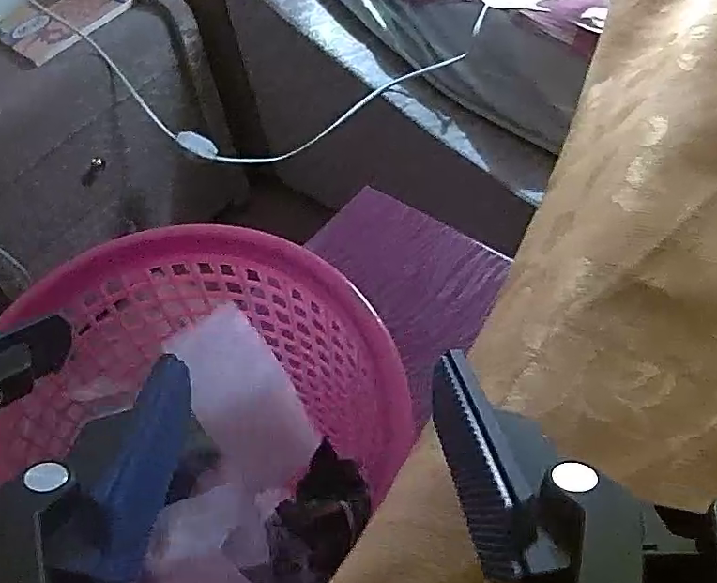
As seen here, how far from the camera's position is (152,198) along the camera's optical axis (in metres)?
0.856

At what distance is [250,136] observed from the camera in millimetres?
916

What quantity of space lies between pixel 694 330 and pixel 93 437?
0.473ft

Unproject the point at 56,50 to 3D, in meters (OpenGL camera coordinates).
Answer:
(-0.419, 0.329, -0.675)

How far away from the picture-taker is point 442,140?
0.655 meters

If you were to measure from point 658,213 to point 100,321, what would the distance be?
0.835 ft

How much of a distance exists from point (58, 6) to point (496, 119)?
71.4cm

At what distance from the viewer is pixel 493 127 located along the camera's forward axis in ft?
2.156

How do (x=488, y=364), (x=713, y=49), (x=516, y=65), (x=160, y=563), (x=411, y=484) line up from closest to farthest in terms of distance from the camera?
(x=411, y=484), (x=488, y=364), (x=713, y=49), (x=160, y=563), (x=516, y=65)

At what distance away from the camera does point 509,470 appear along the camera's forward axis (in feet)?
0.281

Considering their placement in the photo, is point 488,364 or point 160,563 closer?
point 488,364

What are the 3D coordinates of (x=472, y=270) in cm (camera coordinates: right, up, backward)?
(9.1, 1.5, -45.4)

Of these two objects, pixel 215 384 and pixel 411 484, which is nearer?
pixel 411 484

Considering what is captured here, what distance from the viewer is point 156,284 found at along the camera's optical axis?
0.275m

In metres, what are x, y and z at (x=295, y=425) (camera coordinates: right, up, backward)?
(-0.028, -0.061, -0.258)

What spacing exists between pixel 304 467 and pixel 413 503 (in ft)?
0.526

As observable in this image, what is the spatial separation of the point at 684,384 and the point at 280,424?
0.176 meters

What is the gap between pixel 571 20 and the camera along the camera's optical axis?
53.3 centimetres

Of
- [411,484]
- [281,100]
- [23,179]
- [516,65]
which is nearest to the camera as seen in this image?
[411,484]

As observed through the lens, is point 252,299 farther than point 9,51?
No

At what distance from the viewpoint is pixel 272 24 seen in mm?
698

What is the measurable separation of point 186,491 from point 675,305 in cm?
25.8

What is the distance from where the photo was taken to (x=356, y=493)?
0.255m
